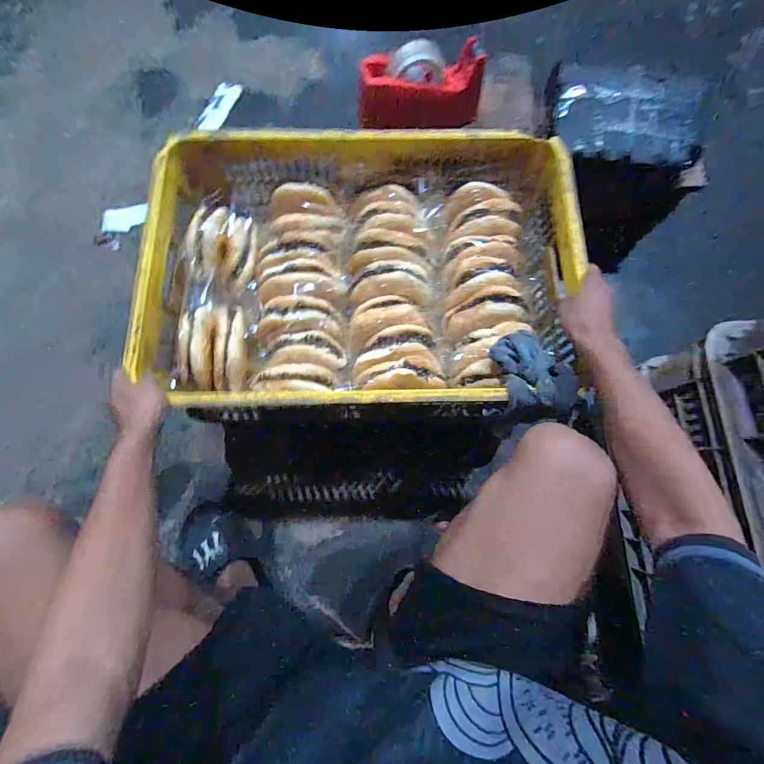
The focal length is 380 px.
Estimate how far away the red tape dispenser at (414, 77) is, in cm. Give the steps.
Opposite edges: (359, 83), (482, 83)
Physical size ≈ 21.4 cm
Size in the image = 482 − 359 = 123 px
Depth = focal length × physical size ÷ size in the image = 380 × 21.4 ÷ 123 = 66.1 cm
